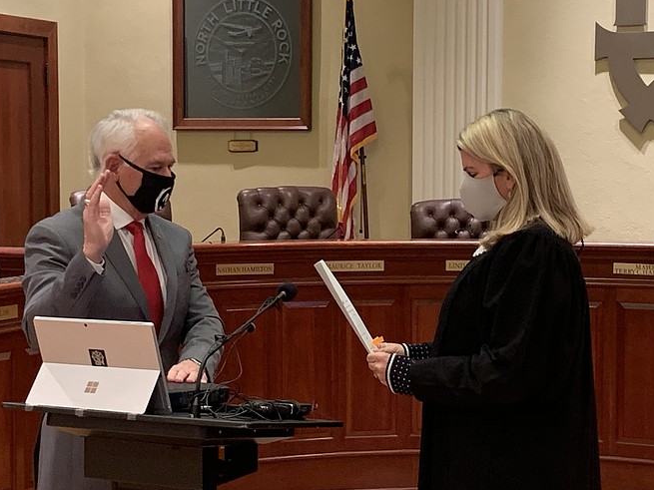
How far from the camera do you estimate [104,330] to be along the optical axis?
204 cm

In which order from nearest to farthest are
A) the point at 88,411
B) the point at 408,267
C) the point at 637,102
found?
the point at 88,411
the point at 408,267
the point at 637,102

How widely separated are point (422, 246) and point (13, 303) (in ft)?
6.35

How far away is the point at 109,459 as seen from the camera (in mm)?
2217

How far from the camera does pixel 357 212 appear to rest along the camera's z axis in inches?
319

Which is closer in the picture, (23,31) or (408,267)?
(408,267)

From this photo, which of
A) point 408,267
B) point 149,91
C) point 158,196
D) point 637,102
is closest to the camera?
point 158,196

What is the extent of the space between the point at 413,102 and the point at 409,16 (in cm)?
66

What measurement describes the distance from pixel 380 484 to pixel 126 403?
333 centimetres

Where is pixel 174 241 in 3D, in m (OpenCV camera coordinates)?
(-0.37, -0.01, 2.70)

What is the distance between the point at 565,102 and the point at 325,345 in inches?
124

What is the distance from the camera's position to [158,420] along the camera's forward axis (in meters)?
2.02

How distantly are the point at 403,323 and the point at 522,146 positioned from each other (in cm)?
279

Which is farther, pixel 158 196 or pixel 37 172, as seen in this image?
pixel 37 172

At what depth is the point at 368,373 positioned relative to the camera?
509 cm

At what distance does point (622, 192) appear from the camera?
729 cm

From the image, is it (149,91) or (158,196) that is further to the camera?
(149,91)

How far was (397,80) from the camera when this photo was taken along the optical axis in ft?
26.4

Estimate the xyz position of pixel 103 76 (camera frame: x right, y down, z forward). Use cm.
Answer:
(-176, -133, 878)

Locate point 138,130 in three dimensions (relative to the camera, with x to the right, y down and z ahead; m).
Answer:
(-0.43, -0.26, 2.53)

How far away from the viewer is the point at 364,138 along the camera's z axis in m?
7.76

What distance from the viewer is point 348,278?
202 inches

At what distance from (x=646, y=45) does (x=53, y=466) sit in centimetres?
561
